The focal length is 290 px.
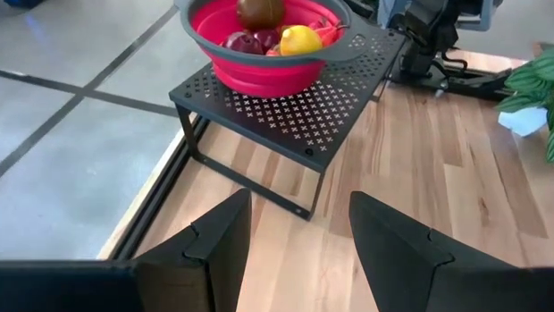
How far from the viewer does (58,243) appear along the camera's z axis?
1.236m

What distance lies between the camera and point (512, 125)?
53.3cm

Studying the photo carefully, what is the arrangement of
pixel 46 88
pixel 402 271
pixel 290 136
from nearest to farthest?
1. pixel 402 271
2. pixel 290 136
3. pixel 46 88

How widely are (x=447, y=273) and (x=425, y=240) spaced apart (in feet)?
0.041

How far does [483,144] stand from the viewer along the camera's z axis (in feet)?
1.702

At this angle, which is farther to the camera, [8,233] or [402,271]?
[8,233]

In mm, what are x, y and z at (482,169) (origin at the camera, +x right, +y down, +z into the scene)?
(345, 23, 482)

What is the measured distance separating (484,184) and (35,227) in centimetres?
166.2

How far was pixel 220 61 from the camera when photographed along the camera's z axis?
306 millimetres

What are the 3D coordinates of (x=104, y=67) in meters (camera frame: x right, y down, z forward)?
(-1.241, -0.638, 2.077)

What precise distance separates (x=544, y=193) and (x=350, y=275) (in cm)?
35.5

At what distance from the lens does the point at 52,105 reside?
1.803m

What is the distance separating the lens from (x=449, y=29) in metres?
0.527

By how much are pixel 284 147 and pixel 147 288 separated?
0.924 ft

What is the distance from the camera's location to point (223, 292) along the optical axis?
69 mm

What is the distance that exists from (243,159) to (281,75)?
0.658 feet

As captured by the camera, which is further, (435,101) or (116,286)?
(435,101)

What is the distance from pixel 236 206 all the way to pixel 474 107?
2.149ft

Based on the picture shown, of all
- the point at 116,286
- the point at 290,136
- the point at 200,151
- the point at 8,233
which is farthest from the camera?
the point at 8,233

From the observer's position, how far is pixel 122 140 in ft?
5.315

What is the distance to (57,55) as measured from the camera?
2.152m

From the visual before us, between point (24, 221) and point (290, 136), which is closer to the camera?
point (290, 136)

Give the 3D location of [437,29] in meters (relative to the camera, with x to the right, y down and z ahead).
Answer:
(0.294, -0.231, 0.527)
